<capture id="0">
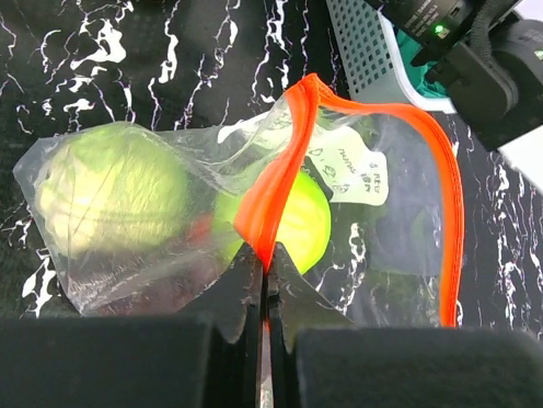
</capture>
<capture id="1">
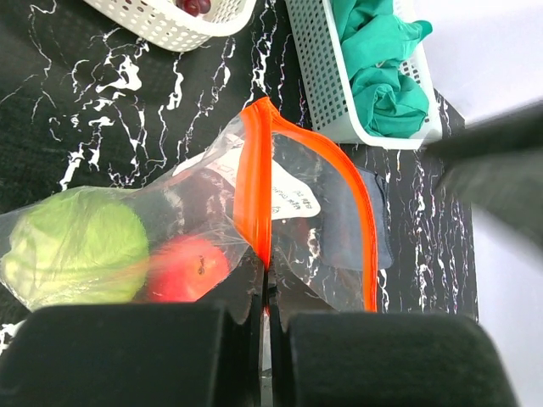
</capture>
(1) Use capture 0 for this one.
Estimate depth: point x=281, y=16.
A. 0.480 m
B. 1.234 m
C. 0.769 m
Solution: A
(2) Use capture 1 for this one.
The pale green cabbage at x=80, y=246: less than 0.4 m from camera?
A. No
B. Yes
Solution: B
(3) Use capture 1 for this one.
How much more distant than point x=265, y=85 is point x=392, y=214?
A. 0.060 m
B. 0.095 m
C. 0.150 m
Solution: C
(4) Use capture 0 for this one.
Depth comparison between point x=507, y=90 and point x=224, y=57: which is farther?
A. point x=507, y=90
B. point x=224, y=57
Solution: B
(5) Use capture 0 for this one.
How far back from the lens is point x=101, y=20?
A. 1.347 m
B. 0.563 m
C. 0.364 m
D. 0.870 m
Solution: C
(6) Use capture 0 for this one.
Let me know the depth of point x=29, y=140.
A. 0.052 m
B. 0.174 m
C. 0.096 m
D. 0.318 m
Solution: D
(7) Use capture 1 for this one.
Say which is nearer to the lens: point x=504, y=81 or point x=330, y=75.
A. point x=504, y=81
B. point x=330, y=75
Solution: B
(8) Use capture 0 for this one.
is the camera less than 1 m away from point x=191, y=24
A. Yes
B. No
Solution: A
